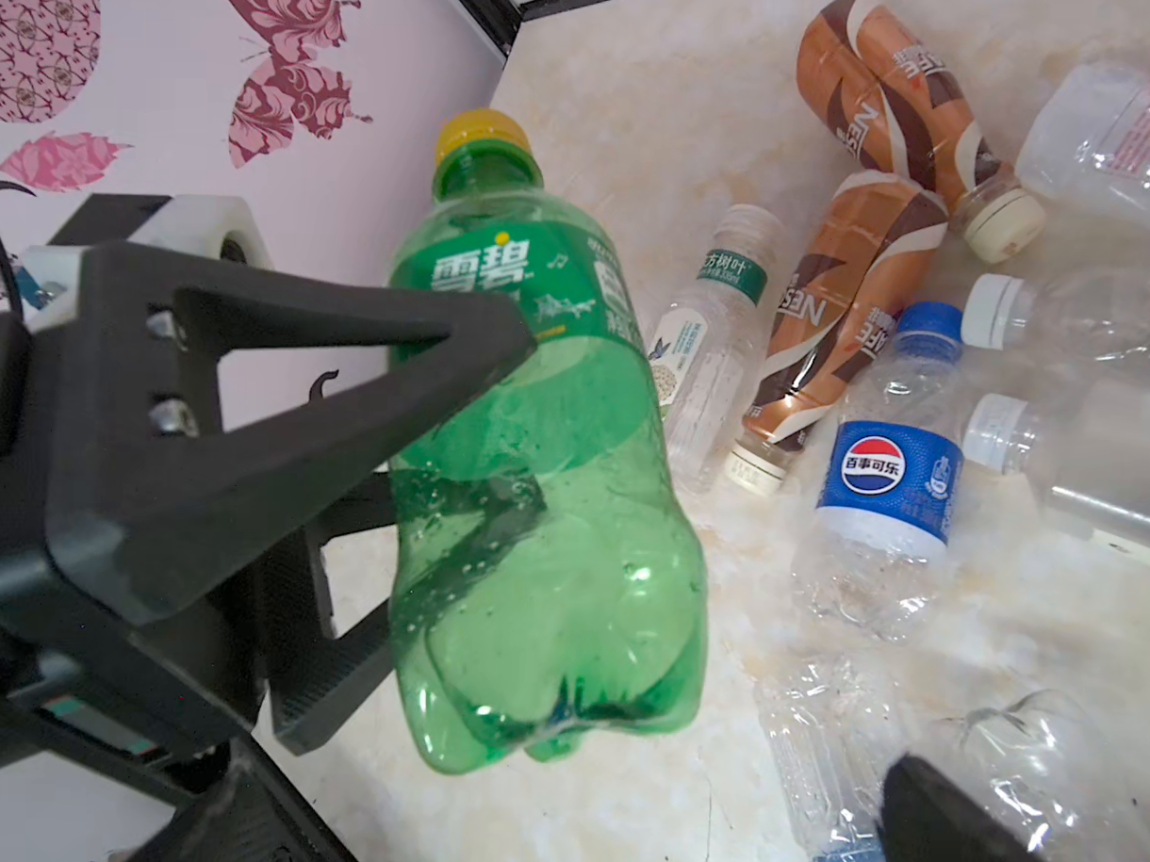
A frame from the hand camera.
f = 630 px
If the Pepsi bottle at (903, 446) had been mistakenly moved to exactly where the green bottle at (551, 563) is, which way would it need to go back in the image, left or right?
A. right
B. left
A.
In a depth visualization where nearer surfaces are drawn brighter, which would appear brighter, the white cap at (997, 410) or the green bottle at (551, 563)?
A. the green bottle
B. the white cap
A.
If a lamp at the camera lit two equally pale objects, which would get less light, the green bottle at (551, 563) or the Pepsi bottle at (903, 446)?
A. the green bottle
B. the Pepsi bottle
B.
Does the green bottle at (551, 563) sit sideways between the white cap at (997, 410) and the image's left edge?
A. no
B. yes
B.
